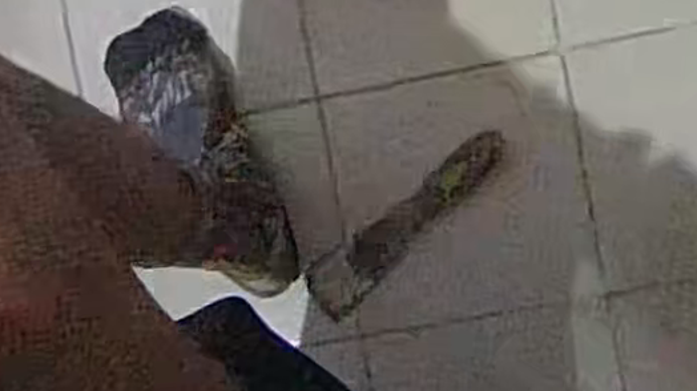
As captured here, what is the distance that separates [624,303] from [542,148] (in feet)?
0.465

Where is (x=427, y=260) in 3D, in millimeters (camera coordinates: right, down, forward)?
(65, 53, 753)

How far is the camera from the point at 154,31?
775 millimetres

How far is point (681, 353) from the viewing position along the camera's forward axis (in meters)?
0.709

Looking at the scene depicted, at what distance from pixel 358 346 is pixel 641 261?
24.1 centimetres

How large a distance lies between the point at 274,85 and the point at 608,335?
34.4 cm

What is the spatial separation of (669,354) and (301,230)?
313mm

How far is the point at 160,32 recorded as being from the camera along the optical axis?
774mm

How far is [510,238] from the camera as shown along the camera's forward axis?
74.4cm

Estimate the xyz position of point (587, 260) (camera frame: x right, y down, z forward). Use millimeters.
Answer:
(193, 52, 731)

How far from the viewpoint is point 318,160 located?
75.8 centimetres

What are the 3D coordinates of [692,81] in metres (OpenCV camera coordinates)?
(0.284, -0.094, 0.746)

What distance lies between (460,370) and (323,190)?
18.5 centimetres

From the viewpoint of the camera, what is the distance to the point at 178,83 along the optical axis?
75.6cm

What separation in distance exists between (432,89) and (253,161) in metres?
0.158

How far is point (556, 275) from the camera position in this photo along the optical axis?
2.416 feet

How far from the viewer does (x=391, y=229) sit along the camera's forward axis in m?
0.757

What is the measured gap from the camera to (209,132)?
735 mm
